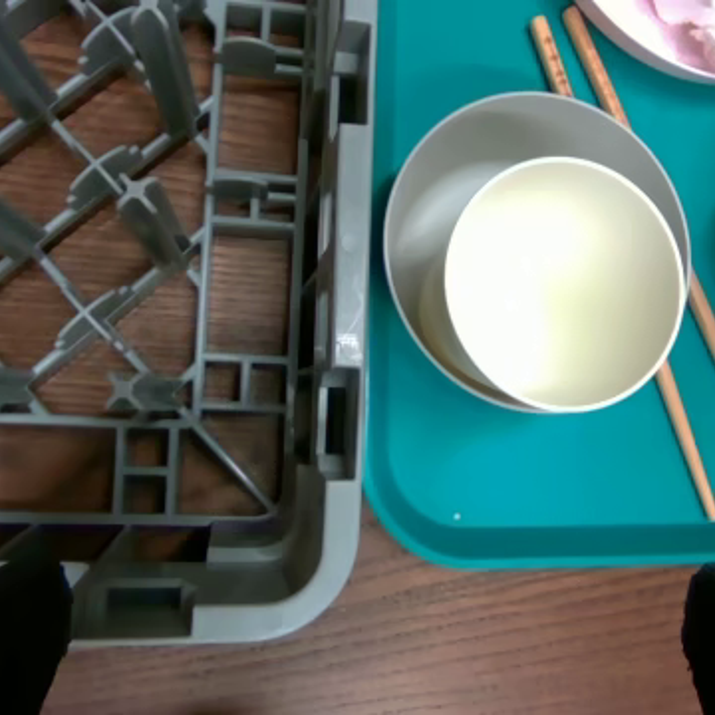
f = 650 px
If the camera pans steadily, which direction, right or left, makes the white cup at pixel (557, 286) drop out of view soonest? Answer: left
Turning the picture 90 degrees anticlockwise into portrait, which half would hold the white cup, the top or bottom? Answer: top
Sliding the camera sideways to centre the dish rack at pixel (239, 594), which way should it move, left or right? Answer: left
